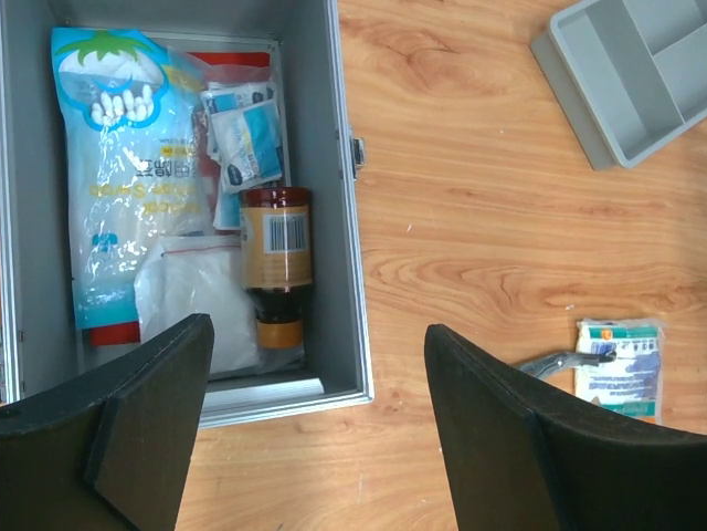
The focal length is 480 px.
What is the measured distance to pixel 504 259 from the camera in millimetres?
409

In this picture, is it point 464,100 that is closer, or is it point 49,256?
point 49,256

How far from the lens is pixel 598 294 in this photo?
1.443 feet

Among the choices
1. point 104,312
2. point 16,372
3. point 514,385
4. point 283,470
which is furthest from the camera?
point 283,470

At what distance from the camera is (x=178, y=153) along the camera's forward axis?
0.279 m

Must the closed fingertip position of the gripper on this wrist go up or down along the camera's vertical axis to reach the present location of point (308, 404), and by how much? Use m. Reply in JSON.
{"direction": "down", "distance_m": 0.045}

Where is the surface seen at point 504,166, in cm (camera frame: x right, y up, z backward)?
(12.8, 8.4, -41.8)

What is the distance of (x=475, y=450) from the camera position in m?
0.103

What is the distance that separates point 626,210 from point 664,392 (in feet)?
0.561

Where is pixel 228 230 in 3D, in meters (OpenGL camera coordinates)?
(-0.080, 0.022, -0.298)

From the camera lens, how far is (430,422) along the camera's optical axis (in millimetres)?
372

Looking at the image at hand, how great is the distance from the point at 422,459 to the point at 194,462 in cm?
16.9

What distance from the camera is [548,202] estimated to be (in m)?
0.431

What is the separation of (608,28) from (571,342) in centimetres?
29.0

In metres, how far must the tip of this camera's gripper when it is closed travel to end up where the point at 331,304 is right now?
0.119

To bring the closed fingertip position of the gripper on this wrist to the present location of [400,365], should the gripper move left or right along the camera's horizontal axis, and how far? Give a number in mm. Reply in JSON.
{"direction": "right", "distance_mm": 47}

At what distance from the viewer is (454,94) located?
1.339ft

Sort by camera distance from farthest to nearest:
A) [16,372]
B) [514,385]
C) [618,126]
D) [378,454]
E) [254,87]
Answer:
[618,126] > [378,454] > [254,87] > [16,372] > [514,385]

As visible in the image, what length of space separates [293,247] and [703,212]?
439 millimetres

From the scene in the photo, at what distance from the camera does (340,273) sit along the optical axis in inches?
9.94

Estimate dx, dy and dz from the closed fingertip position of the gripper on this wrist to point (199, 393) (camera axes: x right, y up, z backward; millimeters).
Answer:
(-33, -17, 14)

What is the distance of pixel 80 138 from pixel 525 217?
34.4 centimetres

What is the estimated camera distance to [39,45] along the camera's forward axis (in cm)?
24.9

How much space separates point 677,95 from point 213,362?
51.0 cm

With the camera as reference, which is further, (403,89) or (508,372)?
(403,89)

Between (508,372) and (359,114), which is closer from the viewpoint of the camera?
(508,372)

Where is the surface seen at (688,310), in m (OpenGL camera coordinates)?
(0.320, -0.043, -0.476)
